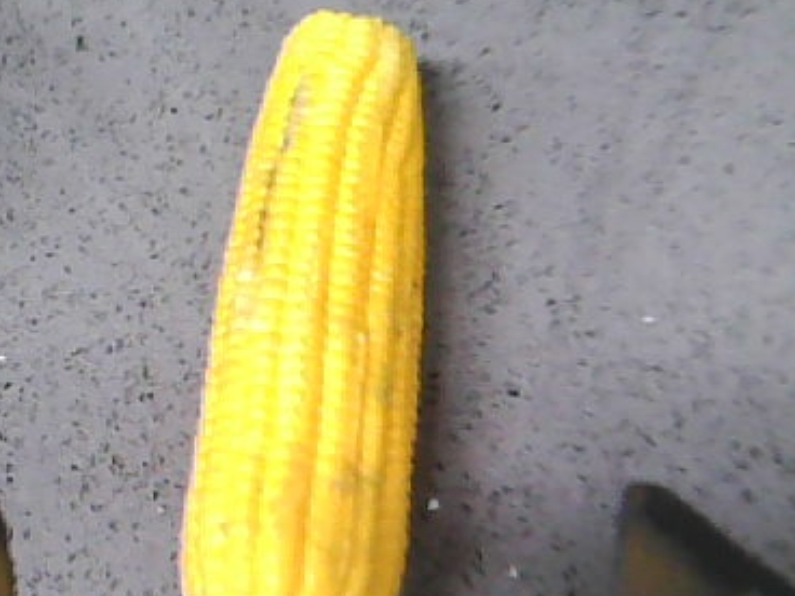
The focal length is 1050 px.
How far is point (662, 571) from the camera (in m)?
0.10
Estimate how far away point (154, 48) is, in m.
0.32
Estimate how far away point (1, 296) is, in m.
0.30
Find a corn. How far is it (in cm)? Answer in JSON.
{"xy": [297, 504], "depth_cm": 21.9}
